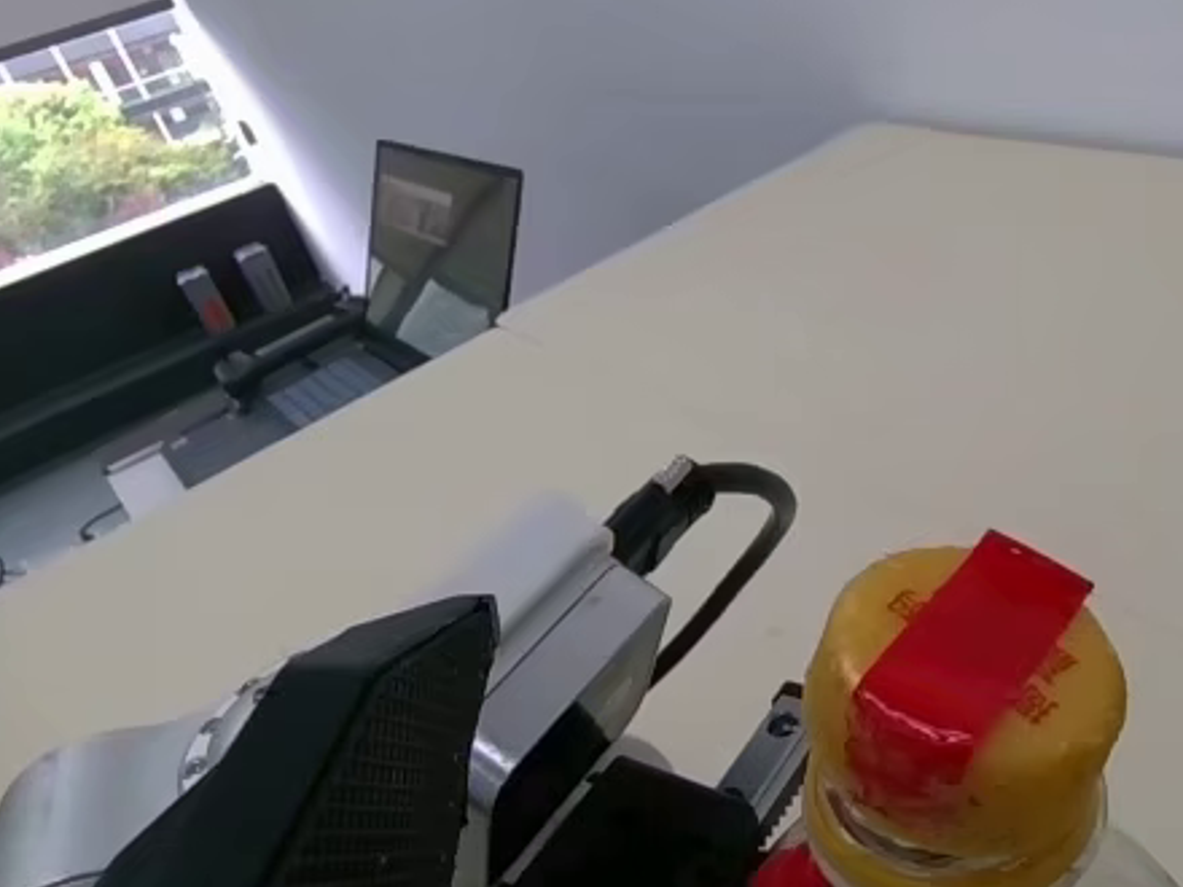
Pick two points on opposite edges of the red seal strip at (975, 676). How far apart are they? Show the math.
Real size ≈ 1.1 cm
Edge pixels: (907, 623), (1015, 708)
Size in pixels = √((1015 - 907)² + (708 - 623)²) = 137 px
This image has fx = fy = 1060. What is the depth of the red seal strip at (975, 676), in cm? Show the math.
Distance from the camera = focal length × real size / size in pixels = 1060 × 1.1 / 137 = 8.5 cm
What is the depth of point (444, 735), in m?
0.089
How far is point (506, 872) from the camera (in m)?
0.175
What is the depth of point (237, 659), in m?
0.518
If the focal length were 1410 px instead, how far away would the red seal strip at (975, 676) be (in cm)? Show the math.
Distance from the camera = focal length × real size / size in pixels = 1410 × 1.1 / 137 = 11.3 cm
